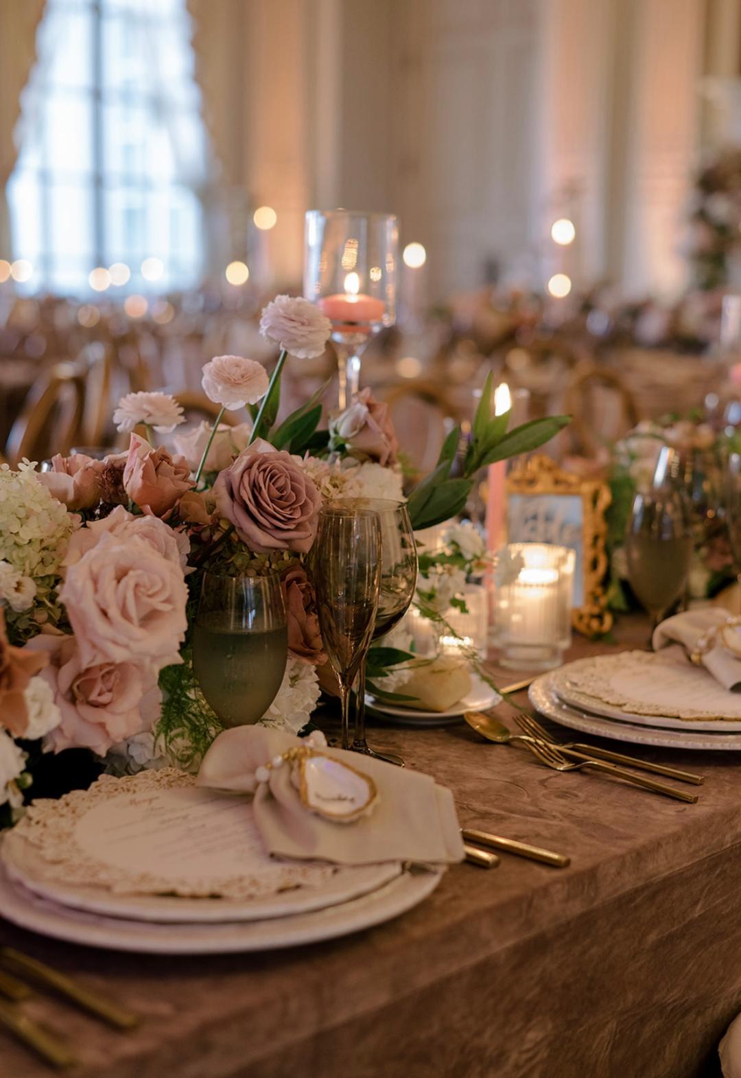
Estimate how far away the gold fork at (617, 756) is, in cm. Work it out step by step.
Edges: (515, 720), (700, 785)
Physical size across the view ≈ 17.0 cm
Size in the image = sqrt((700 - 515)^2 + (785 - 720)^2) = 196 px
Focal length ≈ 1260 px
Depth = focal length * physical size / size in the image = 1260 * 17.0 / 196 = 109.3 cm
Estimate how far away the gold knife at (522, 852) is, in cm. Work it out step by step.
Edges: (462, 835), (570, 863)
Physical size across the view ≈ 7.9 cm
Size in the image = sqrt((570 - 462)^2 + (863 - 835)^2) = 112 px
Depth = focal length * physical size / size in the image = 1260 * 7.9 / 112 = 88.9 cm
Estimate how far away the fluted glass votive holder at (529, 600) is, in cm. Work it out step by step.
Edges: (536, 543), (529, 671)
Physical size across the view ≈ 14.4 cm
Size in the image = sqrt((536 - 529)^2 + (671 - 543)^2) = 128 px
Depth = focal length * physical size / size in the image = 1260 * 14.4 / 128 = 141.8 cm
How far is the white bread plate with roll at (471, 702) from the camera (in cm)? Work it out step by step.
Edges: (368, 714), (496, 691)
Physical size across the view ≈ 12.5 cm
Size in the image = sqrt((496 - 368)^2 + (714 - 691)^2) = 130 px
Depth = focal length * physical size / size in the image = 1260 * 12.5 / 130 = 121.2 cm
